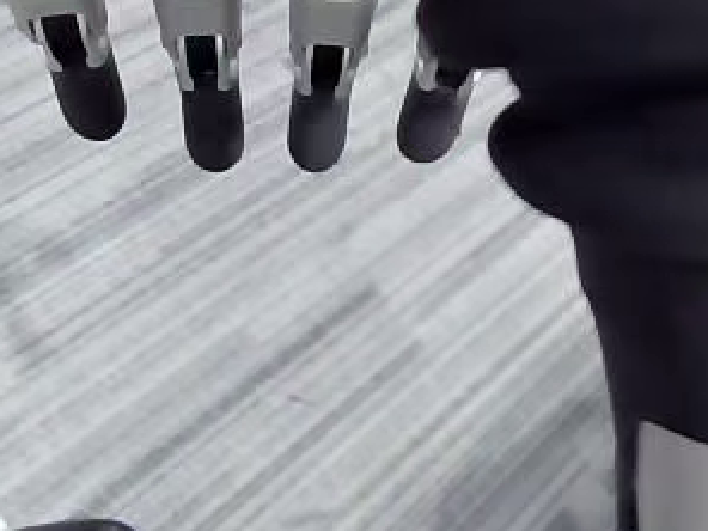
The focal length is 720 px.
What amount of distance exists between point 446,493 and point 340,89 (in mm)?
539

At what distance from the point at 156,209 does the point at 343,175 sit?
18.0cm

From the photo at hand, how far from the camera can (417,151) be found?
6.69 inches

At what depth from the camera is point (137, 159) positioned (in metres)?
0.634

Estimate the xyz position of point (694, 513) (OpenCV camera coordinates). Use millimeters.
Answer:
(34, 25, 73)

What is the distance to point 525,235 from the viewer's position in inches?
29.57

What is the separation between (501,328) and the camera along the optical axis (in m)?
0.708

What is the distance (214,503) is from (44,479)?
128mm

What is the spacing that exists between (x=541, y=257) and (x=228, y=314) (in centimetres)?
33.3

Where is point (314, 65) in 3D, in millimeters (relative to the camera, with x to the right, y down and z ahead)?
(-9, -43, 155)

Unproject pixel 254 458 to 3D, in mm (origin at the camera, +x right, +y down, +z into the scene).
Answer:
(-82, 158, 595)

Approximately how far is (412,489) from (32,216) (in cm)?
39.5

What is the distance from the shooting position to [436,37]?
0.068m

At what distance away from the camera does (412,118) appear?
0.162m

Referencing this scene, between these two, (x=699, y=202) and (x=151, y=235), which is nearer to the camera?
(x=699, y=202)

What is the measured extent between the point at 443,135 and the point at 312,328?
1.603ft

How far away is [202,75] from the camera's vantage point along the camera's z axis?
0.158 m

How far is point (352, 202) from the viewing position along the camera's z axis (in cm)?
69.3

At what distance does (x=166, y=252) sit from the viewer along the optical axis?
2.031ft

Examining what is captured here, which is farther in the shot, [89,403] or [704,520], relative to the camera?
[89,403]
